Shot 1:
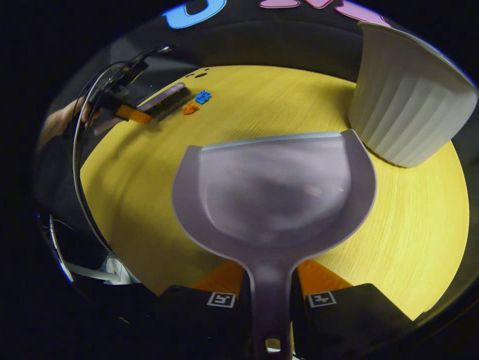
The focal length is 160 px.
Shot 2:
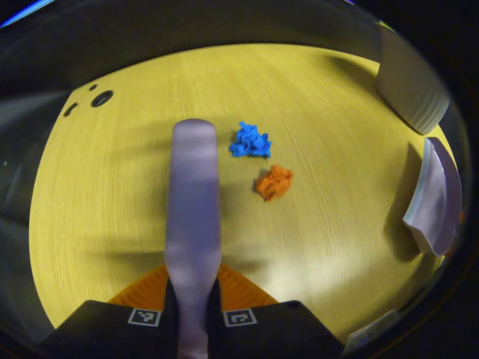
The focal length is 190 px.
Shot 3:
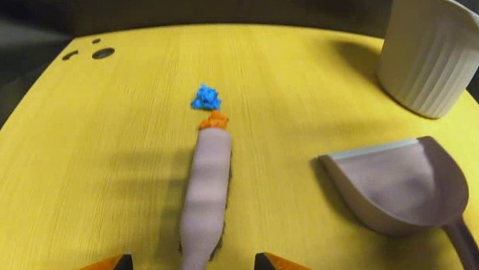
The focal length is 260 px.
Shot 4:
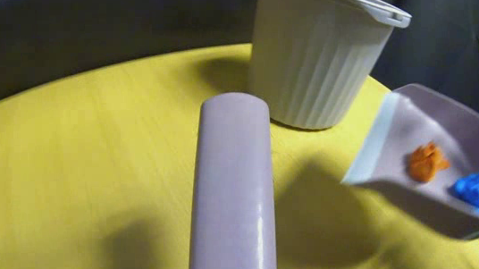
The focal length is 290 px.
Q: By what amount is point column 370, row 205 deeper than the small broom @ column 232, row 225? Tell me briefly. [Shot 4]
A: Looks like 0.243 metres.
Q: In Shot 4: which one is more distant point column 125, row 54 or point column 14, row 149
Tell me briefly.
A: Point column 125, row 54 is farther.
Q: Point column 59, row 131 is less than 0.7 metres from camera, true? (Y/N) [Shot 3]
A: Y
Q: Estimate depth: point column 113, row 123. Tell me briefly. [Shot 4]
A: Looks like 0.435 metres.
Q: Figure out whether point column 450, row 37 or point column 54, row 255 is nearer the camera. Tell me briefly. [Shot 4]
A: Point column 54, row 255, I think.
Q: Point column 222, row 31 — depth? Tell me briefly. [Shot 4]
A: 0.655 metres, roughly.
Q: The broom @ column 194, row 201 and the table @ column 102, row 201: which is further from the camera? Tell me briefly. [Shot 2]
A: The table sits farther back.
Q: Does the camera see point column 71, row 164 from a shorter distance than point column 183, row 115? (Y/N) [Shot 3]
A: Y
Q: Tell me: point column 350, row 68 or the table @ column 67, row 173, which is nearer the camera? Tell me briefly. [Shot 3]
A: The table @ column 67, row 173, it seems.
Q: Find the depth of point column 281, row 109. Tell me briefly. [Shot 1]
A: Point column 281, row 109 sits about 0.270 metres away.
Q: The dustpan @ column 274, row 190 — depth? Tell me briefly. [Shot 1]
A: The dustpan @ column 274, row 190 sits about 0.161 metres away.
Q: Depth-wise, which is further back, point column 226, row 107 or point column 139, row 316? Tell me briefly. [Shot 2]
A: It's point column 226, row 107.
